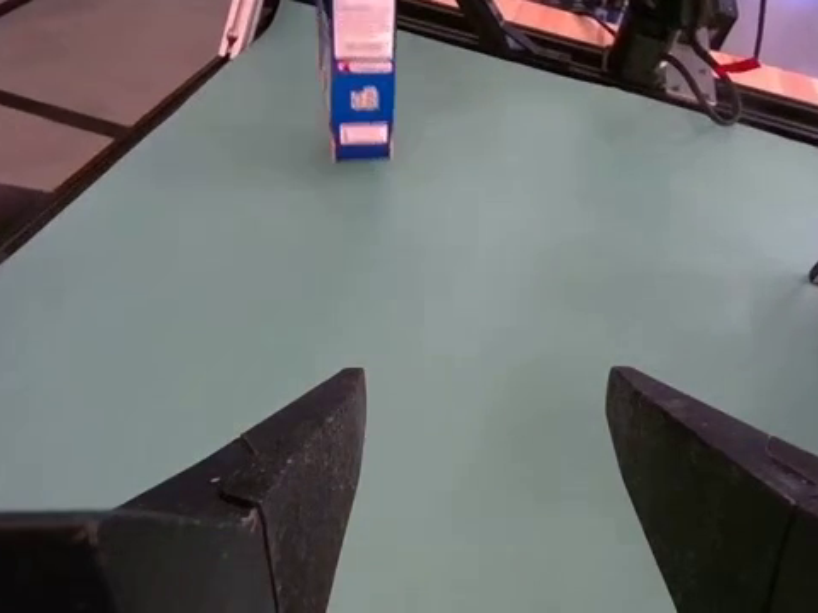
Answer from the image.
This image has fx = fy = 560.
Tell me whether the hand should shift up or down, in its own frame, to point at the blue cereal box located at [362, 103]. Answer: Up.
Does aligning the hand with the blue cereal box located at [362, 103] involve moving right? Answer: Nope.
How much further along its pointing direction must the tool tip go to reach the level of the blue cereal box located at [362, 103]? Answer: 312 millimetres.
